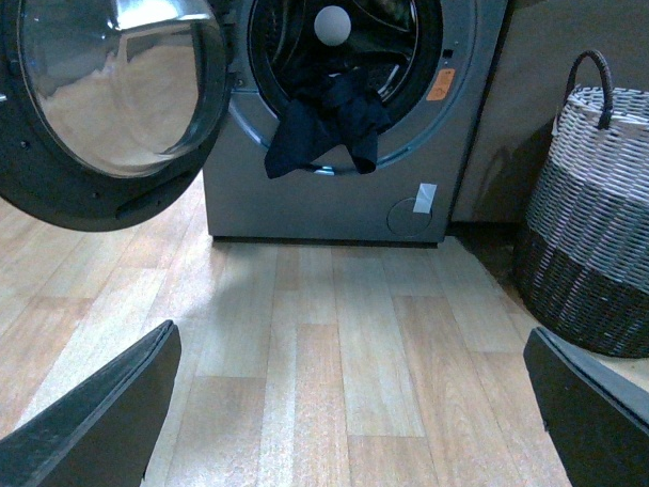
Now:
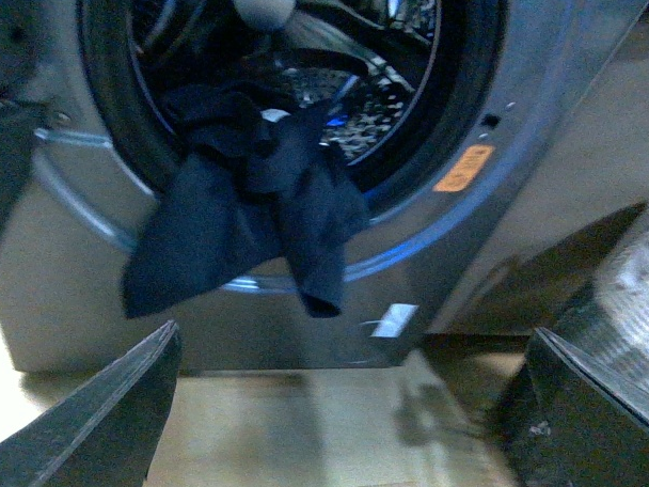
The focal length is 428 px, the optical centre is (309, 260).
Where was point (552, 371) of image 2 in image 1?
on the gripper
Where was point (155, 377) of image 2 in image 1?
on the gripper
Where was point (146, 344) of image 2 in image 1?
on the gripper
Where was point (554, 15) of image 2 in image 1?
out of view
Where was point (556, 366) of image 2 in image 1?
on the gripper
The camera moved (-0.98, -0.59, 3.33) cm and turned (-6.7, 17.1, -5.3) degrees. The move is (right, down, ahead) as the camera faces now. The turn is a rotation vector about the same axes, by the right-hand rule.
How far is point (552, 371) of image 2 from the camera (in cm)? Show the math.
Same point in image 1: it moves with the camera, so can't triangulate
Estimated depth: about 8.9 cm
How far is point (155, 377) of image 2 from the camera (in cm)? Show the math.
Same point in image 1: it moves with the camera, so can't triangulate
Estimated depth: about 8.4 cm
